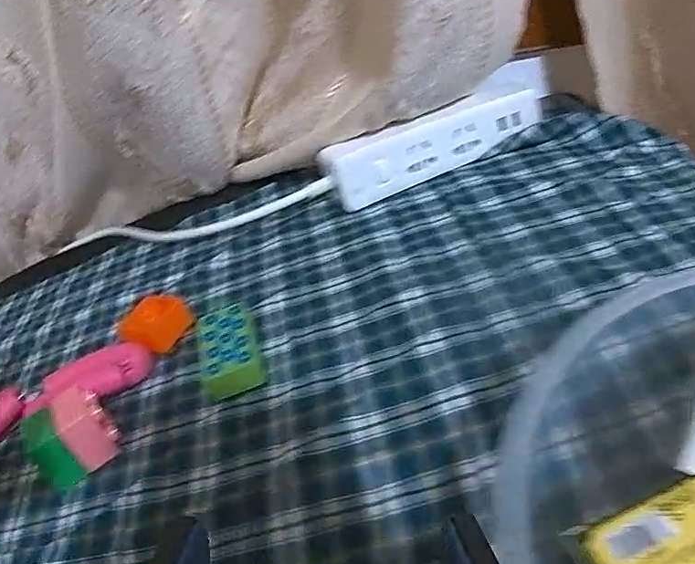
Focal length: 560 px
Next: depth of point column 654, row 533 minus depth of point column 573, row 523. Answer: Approximately -47 millimetres
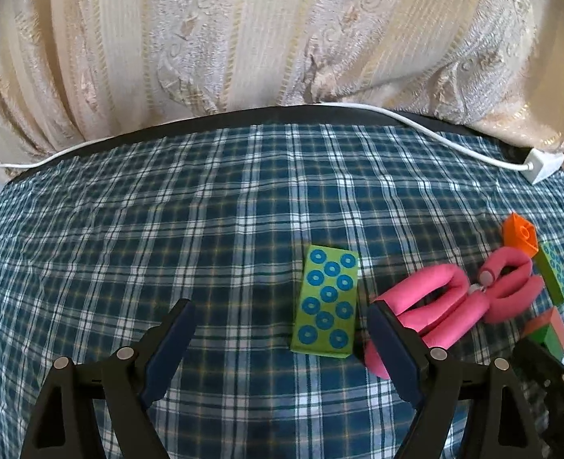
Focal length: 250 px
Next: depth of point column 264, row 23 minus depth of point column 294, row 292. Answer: Approximately 50 millimetres
